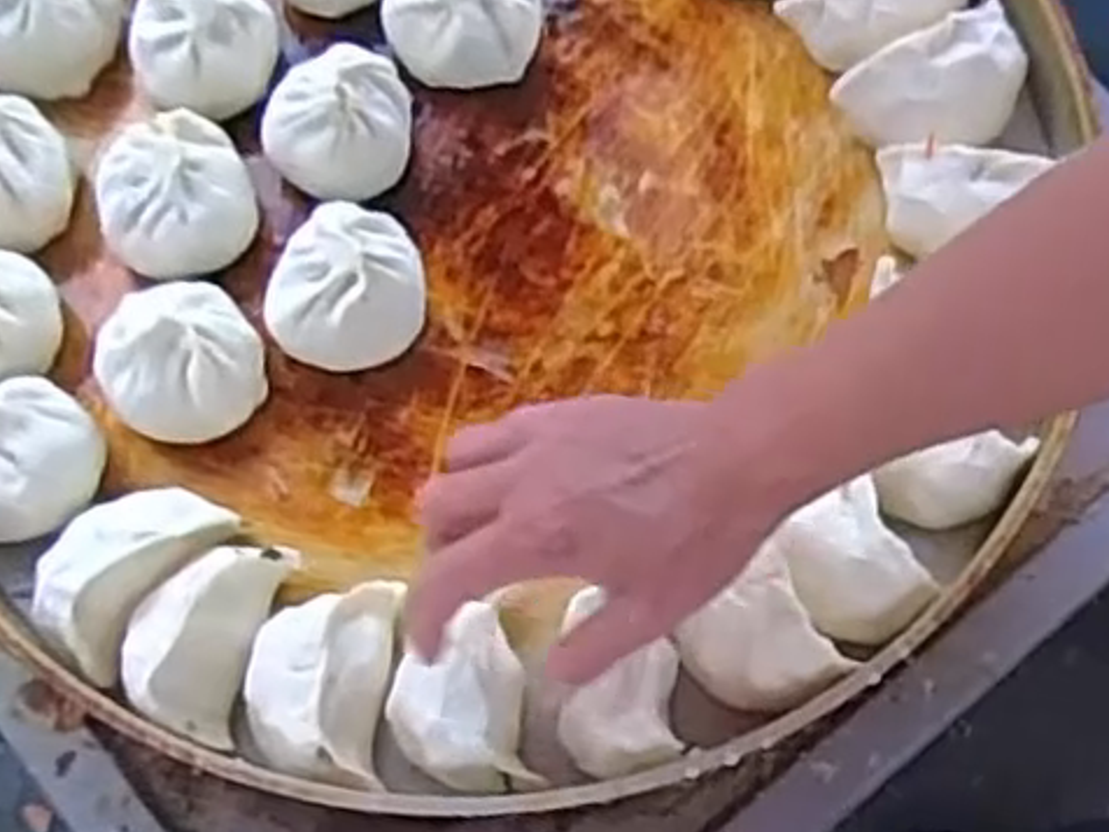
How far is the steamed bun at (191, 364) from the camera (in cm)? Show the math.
Endpoints: (91, 363), (266, 363)
True span ≈ 7.6 cm
Span in the image = 266 - 91 = 175 px
Focal length ≈ 1430 px
Distance = focal length · true span / span in the image = 1430 · 7.6 / 175 = 62.1 cm
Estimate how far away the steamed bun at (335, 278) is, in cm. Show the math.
Endpoints: (345, 202), (345, 376)
True span ≈ 7.7 cm
Span in the image = 376 - 202 = 174 px
Distance = focal length · true span / span in the image = 1430 · 7.7 / 174 = 63.3 cm
